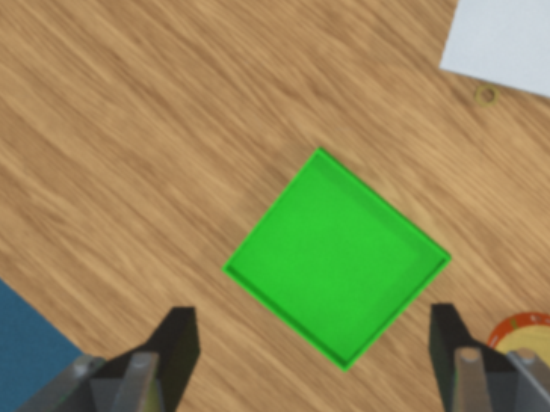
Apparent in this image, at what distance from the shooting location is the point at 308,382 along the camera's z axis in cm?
50.3

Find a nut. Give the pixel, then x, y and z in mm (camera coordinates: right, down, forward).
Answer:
(494, 95), at (188, -95, 371)

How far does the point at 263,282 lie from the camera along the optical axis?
0.487 metres

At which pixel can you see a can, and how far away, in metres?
(546, 344), 0.384 metres

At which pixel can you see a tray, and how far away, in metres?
[336,260], 0.458 metres

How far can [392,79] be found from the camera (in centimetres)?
40.4

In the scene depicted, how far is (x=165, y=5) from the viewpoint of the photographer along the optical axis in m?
0.451

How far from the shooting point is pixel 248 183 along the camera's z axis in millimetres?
470

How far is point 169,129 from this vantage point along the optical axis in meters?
0.481

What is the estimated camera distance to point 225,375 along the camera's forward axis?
530 millimetres

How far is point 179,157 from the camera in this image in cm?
48.5
